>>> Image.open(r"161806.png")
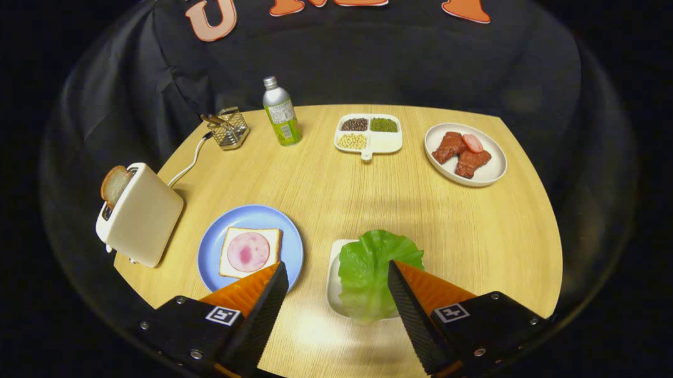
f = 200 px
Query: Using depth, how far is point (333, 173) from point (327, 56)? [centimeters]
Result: Around 45.8 centimetres.
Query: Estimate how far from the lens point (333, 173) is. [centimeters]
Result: Around 42.5 centimetres.
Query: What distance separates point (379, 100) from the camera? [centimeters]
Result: Around 63.1 centimetres.
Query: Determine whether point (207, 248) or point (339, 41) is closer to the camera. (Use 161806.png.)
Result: Point (207, 248).
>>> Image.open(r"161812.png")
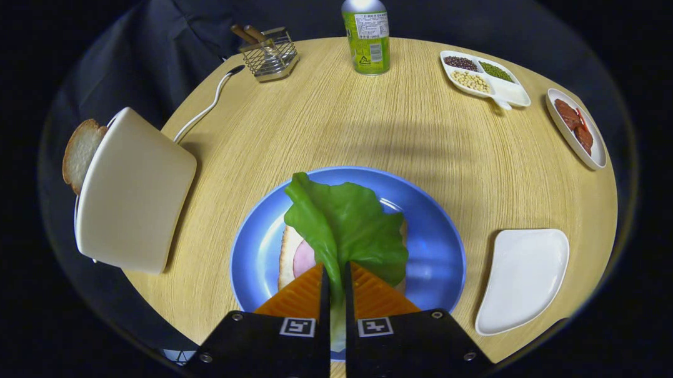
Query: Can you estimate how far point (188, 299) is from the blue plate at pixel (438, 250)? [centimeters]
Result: Around 31.7 centimetres.
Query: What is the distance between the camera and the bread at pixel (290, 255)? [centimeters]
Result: Around 16.5 centimetres.
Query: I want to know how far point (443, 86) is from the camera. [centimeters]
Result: Around 25.3 centimetres.
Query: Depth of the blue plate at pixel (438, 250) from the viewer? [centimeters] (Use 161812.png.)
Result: Around 15.3 centimetres.
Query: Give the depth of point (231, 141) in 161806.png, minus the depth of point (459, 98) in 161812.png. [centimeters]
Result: 27.9 centimetres.
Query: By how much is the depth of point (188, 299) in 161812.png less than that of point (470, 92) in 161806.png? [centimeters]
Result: 31.2 centimetres.
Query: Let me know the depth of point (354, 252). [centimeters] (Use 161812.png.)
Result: Around 14.3 centimetres.
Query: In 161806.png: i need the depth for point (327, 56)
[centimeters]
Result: Around 52.6 centimetres.
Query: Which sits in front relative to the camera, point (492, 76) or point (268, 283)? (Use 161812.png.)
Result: Point (268, 283).
